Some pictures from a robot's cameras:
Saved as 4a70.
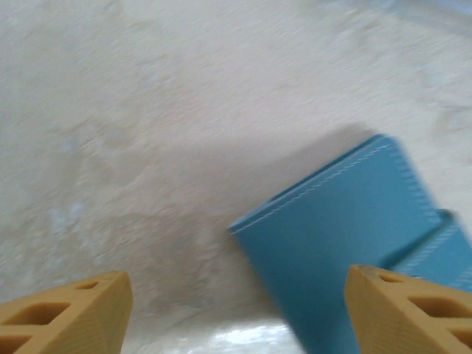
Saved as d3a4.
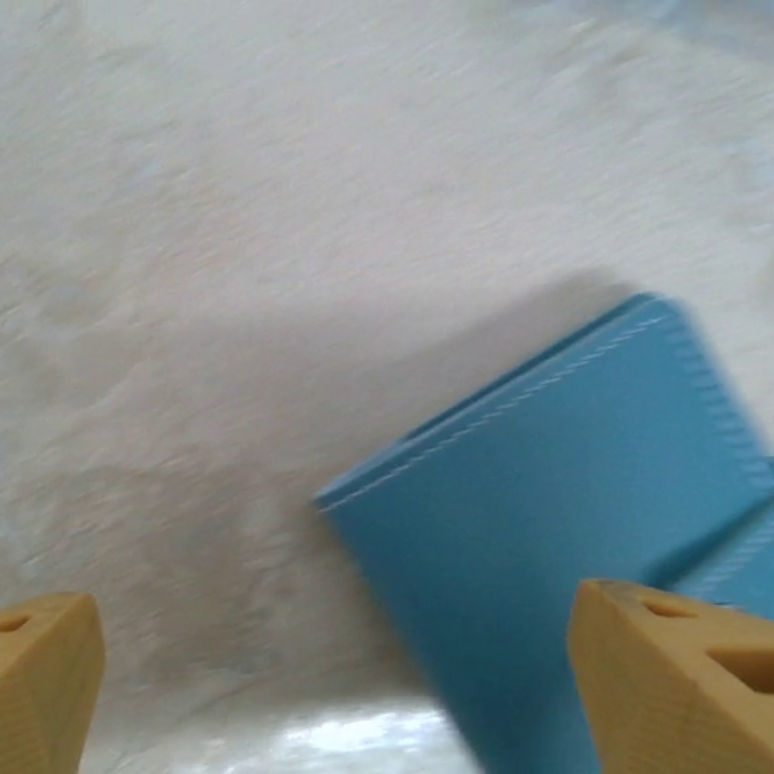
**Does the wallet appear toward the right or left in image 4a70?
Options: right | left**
right

